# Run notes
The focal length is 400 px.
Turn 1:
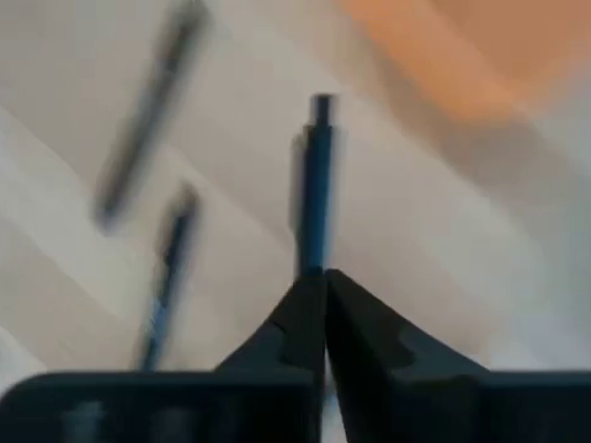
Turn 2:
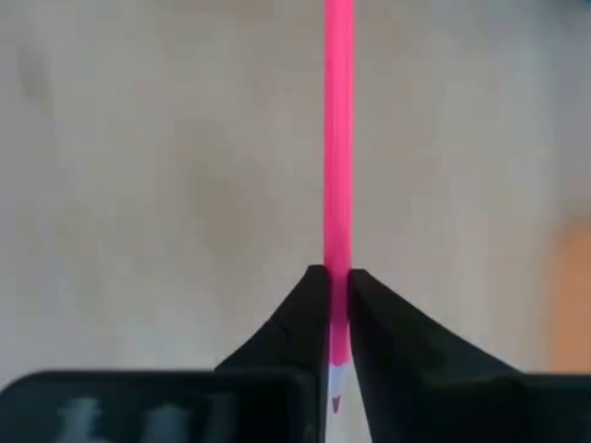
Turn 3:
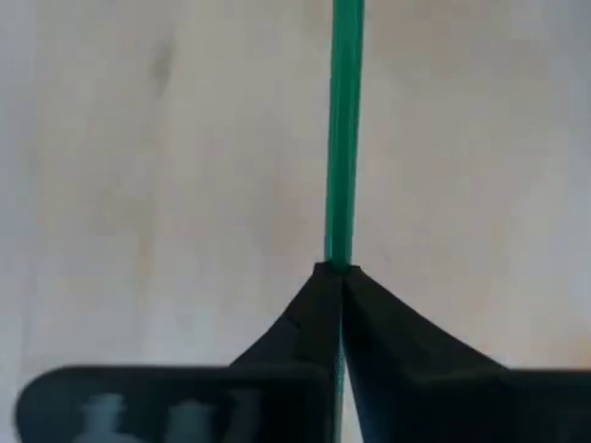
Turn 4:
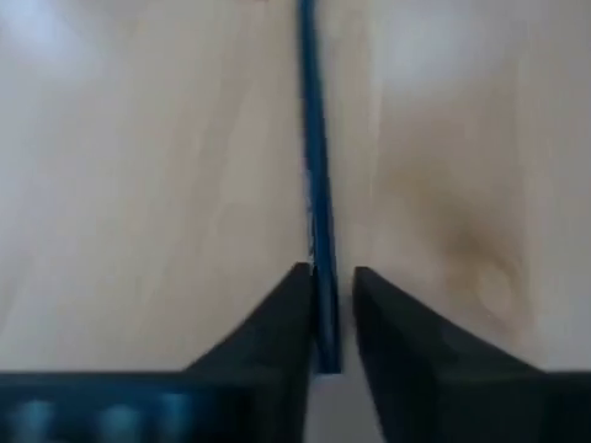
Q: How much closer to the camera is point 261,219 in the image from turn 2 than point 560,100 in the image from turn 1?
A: 1.6 inches
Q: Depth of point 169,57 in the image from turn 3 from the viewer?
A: About 5.8 inches
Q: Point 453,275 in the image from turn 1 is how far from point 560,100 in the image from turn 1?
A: About 4.6 inches
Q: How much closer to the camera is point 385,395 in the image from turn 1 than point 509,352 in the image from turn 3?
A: 5.2 inches
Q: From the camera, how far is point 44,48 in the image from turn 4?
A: About 3.7 inches
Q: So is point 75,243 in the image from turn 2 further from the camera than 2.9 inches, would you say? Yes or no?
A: Yes
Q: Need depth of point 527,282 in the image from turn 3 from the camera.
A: About 7.6 inches
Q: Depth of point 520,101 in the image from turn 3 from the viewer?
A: About 7.0 inches
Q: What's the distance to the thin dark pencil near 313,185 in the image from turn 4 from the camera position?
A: About 3.3 inches
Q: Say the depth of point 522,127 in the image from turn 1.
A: About 8.8 inches
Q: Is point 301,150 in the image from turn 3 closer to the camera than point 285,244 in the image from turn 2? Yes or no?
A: Yes
